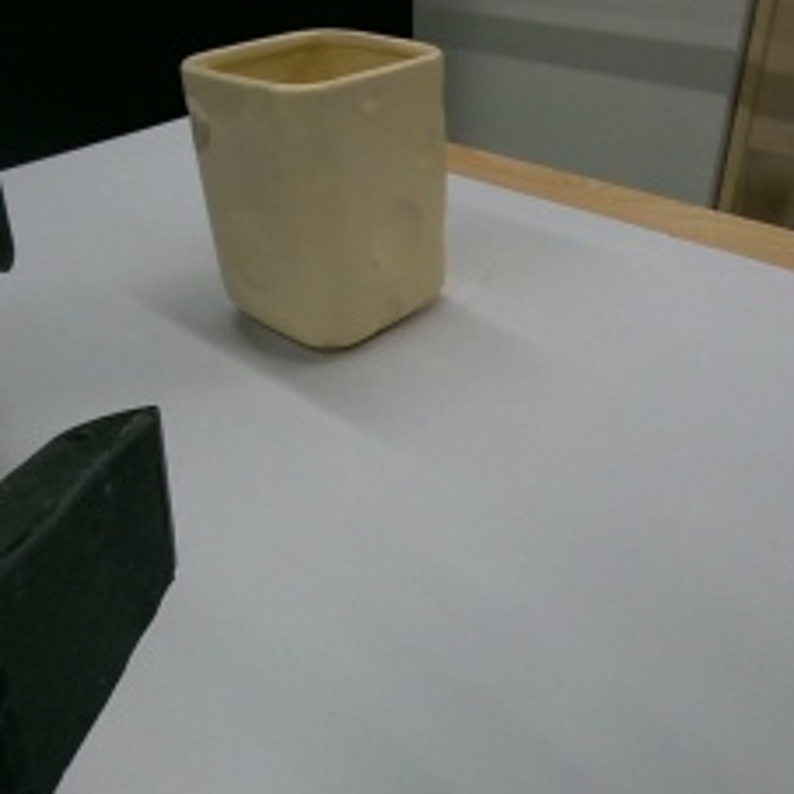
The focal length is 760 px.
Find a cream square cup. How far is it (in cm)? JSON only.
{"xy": [316, 103], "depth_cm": 25.4}
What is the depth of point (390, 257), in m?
0.306
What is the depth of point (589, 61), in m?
1.461
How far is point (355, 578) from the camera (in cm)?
22.3
